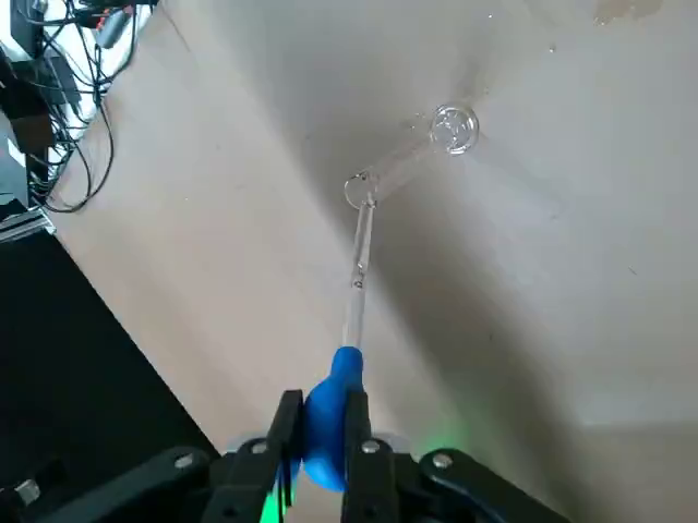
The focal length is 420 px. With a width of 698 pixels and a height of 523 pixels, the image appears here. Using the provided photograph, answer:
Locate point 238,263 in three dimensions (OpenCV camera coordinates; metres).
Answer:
(-0.220, -0.001, 0.827)

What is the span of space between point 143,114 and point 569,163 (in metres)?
0.710

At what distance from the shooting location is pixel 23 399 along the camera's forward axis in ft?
3.431

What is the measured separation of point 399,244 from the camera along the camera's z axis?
0.621 meters

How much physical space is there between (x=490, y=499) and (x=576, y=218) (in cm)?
46.9

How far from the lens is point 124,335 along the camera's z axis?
1237mm

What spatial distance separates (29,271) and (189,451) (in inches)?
51.27

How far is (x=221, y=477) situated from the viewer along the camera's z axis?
97 mm

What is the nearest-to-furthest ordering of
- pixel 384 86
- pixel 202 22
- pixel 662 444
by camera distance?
pixel 384 86
pixel 662 444
pixel 202 22

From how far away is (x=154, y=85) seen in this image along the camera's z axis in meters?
0.719

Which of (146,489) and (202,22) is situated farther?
(202,22)

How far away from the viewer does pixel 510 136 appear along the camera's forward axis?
477mm

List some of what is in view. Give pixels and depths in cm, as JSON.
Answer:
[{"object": "blue bulb", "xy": [331, 418], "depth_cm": 14.1}]

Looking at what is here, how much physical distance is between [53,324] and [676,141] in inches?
53.47

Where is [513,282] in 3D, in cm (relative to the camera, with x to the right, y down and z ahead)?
(21.5, 2.6, 55.8)

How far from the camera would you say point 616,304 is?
0.505 meters

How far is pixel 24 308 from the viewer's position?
1092 millimetres
